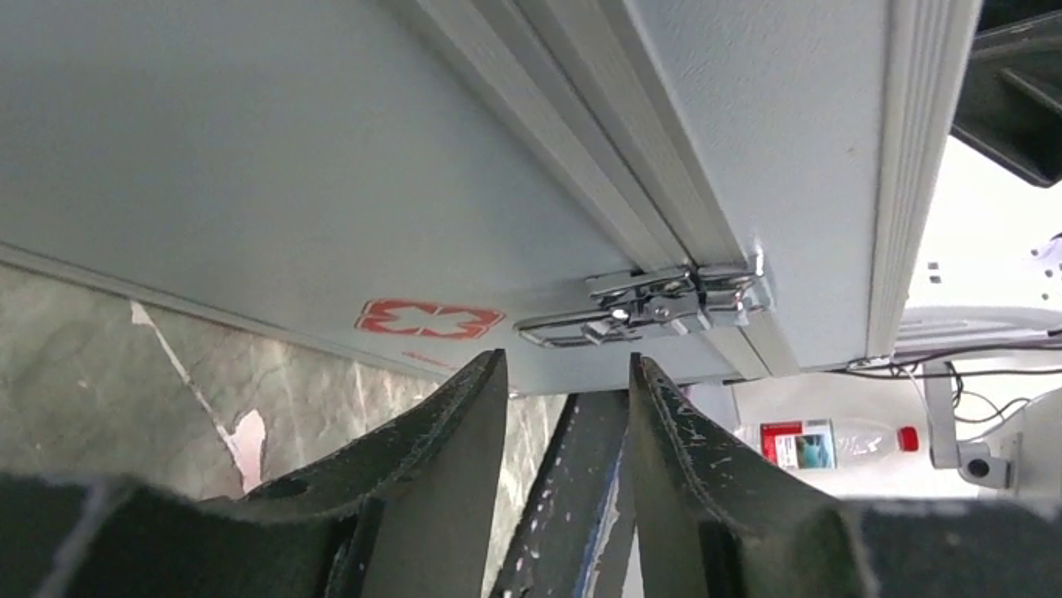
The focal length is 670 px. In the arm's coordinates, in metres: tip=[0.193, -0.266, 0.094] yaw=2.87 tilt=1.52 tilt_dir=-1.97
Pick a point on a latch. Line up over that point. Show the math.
Latch: at (679, 301)
Where the gripper would land: (265, 414)
Offset right in the picture ≈ -0.008 m (as if seen from straight overhead; perspective puts the point's pixel right of the landing spot)
Offset up in the picture ≈ 0.007 m
Picture right, in the arm's axes = (cos(yaw), sin(yaw)) = (cos(2.87), sin(2.87)) = (-0.963, 0.268)
Picture up, in the arm's axes = (-sin(yaw), cos(yaw)) = (-0.268, -0.963)
Move = offset right × picture right + offset up × picture up = -0.008 × (-0.963, 0.268) + 0.007 × (-0.268, -0.963) = (0.006, -0.009) m
Goal = tip + move = (0.193, -0.266) + (0.006, -0.009) = (0.199, -0.275) m
Length of the move = √(0.006² + (-0.009)²) = 0.011 m
Lined up before the move (within 0.02 m)? 0.011 < 0.02, so yes
